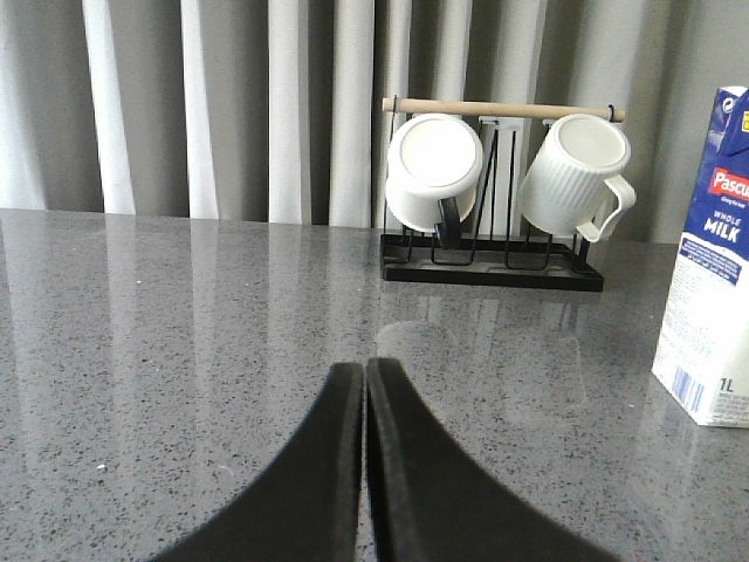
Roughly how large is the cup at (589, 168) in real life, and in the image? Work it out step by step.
True size ≈ 11.3 cm
Edges: (556, 234), (612, 126)
Size in pixels = sqrt((612 - 556)^2 + (234 - 126)^2) = 122 px
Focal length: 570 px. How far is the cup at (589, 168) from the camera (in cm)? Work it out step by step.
Distance from the camera = focal length * true size / size in pixels = 570 * 11.3 / 122 = 52.8 cm
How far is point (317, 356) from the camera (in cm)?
41.5
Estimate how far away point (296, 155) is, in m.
0.74
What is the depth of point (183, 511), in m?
0.27
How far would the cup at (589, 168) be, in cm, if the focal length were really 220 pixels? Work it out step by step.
Distance from the camera = focal length * true size / size in pixels = 220 * 11.3 / 122 = 20.4 cm
